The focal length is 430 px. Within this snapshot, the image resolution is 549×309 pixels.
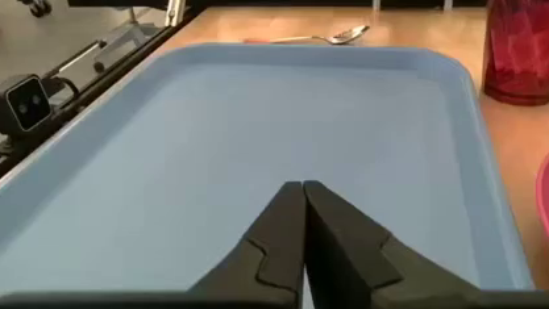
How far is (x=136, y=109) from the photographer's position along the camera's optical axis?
433mm

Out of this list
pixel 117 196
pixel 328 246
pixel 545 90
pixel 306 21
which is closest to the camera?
pixel 328 246

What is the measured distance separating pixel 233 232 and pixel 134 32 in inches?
19.08

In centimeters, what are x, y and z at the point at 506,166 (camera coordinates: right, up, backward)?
(17.8, -0.9, -33.0)

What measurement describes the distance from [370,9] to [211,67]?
30.4 cm

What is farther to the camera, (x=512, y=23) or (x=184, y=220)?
(x=512, y=23)

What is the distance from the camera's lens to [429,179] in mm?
318

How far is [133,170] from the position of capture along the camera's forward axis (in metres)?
0.35

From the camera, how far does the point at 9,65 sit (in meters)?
2.59

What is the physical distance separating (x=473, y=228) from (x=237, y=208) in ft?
0.51

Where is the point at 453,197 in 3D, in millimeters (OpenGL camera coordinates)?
(125, -30, -301)

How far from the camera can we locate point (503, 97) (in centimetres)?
40.8

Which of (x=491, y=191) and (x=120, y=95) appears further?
(x=120, y=95)

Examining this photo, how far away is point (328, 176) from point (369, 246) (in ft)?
0.85

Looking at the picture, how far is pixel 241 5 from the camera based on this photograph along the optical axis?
2.398 ft

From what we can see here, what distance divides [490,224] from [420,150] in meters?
0.10

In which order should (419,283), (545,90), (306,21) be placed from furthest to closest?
(306,21)
(545,90)
(419,283)

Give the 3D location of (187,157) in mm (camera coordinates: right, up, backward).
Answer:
(-73, -2, -359)

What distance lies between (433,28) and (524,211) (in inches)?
14.32

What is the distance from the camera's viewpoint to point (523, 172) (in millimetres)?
323

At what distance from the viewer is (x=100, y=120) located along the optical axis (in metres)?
0.39

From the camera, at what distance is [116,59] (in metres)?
0.58

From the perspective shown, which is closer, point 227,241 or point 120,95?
point 227,241
